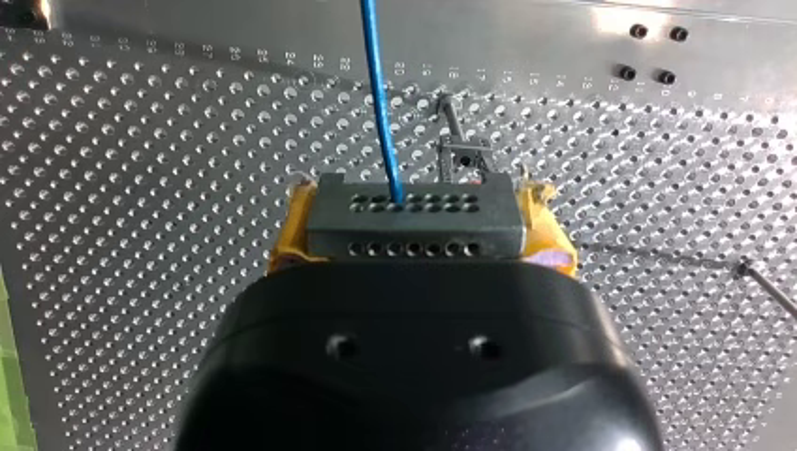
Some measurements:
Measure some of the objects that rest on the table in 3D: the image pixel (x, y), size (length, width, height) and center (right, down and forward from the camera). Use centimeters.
1. black metal rod: [446, 102]; [1.2, 1.1, 6.1]; [3.7, -7.9, 40.2] cm

